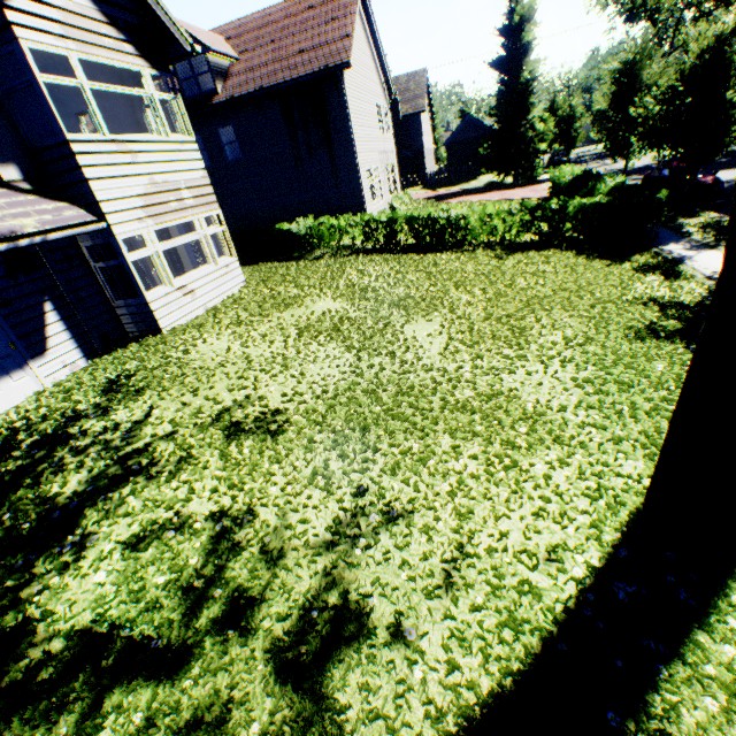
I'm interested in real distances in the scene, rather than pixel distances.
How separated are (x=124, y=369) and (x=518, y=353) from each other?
812 cm

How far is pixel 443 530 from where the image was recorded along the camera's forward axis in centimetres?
402

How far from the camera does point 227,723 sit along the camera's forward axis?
2.71 metres

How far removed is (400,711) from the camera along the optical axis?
270 cm

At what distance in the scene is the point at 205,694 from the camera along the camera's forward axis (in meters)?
2.84

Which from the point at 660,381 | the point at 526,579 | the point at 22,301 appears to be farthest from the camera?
the point at 22,301

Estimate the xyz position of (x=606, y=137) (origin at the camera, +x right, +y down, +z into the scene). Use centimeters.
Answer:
(1321, -1277, 2038)

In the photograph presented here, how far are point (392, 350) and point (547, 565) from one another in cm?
479

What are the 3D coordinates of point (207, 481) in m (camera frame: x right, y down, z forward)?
(-2.14, 1.51, 4.90)

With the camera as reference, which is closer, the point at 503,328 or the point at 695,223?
the point at 503,328

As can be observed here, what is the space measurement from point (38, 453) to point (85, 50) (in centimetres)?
853

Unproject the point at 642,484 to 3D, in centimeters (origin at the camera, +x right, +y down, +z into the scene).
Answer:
(322, 137, 432)

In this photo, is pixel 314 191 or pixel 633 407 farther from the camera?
pixel 314 191

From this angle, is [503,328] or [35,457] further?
[503,328]

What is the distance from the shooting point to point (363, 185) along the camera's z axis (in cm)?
1886

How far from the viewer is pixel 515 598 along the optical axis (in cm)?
331

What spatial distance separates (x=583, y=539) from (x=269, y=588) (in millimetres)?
3226

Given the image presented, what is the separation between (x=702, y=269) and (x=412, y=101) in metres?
40.2

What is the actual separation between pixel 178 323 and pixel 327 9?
18570 mm

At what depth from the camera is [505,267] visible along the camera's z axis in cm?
1212

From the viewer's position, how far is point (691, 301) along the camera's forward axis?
866 cm

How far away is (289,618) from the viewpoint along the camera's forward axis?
332 cm

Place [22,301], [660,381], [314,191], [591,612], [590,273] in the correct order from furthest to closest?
[314,191] > [590,273] > [22,301] > [660,381] > [591,612]
